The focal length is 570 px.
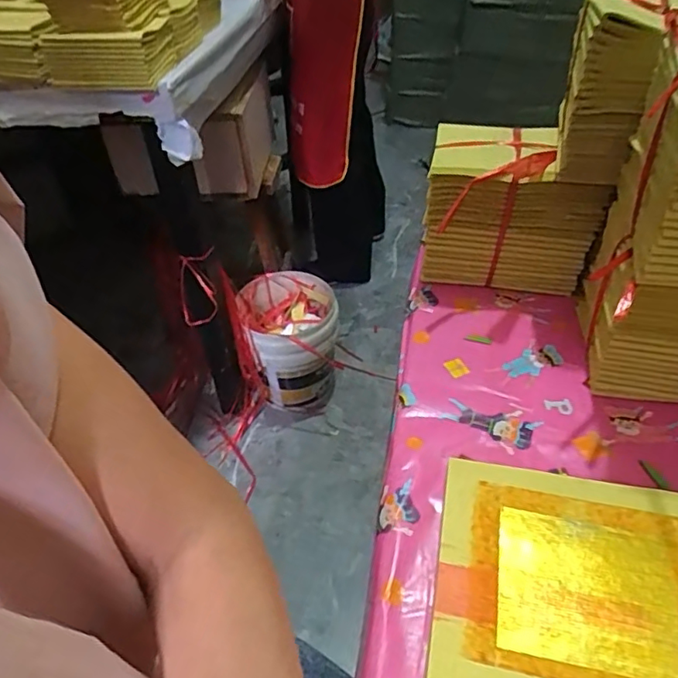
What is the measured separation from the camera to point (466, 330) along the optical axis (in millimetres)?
560

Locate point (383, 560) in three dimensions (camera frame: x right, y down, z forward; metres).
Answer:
(0.031, 0.157, 0.401)

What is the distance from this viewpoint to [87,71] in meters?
0.876

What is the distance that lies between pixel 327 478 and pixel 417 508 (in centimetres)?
92.0

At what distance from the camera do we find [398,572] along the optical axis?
39.2 centimetres

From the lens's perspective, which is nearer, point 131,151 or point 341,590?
point 341,590

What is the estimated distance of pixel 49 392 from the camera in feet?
0.731

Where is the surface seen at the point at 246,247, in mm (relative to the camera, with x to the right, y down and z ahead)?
(-307, -304, 1883)

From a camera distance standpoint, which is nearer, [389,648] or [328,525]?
[389,648]

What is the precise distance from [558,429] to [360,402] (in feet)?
3.376

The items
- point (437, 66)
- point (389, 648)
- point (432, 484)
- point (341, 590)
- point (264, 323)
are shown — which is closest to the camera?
point (389, 648)

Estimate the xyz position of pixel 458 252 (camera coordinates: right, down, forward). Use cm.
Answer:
(12.3, -8.8, 58.2)

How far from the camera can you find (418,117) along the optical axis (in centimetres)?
259.8

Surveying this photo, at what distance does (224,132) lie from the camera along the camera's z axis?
47.53 inches

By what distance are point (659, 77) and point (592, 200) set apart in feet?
0.394

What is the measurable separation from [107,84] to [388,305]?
3.381 feet

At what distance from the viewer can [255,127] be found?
1.435 metres

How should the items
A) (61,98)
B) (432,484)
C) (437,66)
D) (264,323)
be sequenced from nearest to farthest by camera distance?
(432,484)
(61,98)
(264,323)
(437,66)

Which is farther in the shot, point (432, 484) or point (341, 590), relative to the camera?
point (341, 590)

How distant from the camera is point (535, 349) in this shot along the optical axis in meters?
0.536

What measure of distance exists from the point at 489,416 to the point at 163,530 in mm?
305

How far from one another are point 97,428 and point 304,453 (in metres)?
1.169

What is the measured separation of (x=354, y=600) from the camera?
107.6 centimetres
